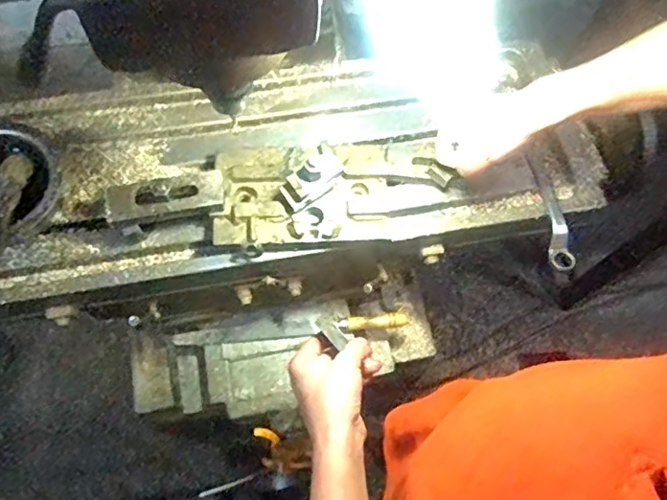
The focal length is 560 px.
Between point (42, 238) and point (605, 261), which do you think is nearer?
point (42, 238)

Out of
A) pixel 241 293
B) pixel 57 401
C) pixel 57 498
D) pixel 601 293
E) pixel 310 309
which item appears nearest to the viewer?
pixel 241 293

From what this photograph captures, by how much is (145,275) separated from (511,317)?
3.712ft

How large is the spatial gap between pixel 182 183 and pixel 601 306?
1217 mm

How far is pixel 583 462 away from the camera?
0.29 m

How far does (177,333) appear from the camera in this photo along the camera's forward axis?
2.317 feet

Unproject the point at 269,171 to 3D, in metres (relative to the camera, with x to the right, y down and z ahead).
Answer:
(-0.067, -0.082, 0.584)

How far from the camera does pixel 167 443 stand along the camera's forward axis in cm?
124.8

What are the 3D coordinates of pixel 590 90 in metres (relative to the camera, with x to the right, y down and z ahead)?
(0.225, -0.139, 0.489)

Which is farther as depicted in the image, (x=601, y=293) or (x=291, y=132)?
(x=601, y=293)

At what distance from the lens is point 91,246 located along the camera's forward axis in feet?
1.87

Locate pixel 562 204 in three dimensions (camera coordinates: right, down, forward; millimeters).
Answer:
(257, -51, 628)

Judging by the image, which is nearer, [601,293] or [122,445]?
[122,445]

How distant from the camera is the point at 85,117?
64.0 cm

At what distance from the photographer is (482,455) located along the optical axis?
362 millimetres

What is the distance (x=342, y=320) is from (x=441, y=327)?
82.8 centimetres

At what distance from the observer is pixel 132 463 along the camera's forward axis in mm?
1187

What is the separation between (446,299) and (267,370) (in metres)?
0.89

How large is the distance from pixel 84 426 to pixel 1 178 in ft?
2.56

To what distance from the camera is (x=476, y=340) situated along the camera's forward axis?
1486 millimetres

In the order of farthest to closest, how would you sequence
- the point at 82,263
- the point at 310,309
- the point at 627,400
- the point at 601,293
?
1. the point at 601,293
2. the point at 310,309
3. the point at 82,263
4. the point at 627,400

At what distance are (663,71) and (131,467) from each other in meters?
1.17

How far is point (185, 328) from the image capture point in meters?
0.73
